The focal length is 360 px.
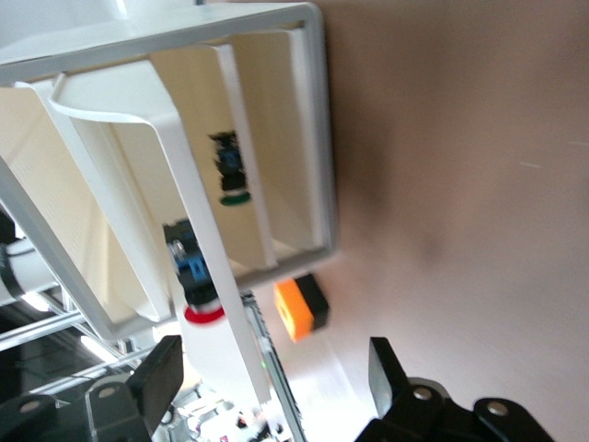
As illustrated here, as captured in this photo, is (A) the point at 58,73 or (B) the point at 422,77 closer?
(B) the point at 422,77

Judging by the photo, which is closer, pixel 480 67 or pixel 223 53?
pixel 480 67

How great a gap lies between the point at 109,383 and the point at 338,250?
1.187 ft

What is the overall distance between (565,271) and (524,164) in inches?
2.26

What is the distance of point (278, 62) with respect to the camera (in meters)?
0.34

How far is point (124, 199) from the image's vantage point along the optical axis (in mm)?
335

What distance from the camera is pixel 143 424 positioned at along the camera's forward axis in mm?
86

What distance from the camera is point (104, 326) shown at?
0.38 m

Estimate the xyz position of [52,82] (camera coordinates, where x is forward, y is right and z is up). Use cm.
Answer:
(24.9, -17.3, 10.1)

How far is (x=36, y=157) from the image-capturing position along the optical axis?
1.056 feet

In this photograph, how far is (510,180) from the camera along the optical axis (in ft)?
0.63

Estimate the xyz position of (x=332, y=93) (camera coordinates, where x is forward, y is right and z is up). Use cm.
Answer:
(34.1, 3.4, 12.6)

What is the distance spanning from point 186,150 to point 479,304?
0.21 meters

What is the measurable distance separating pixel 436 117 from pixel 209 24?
18.3 cm

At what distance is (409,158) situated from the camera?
10.48 inches

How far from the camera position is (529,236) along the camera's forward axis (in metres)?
0.19

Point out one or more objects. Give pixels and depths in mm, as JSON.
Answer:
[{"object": "button", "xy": [193, 276], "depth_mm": 298}]
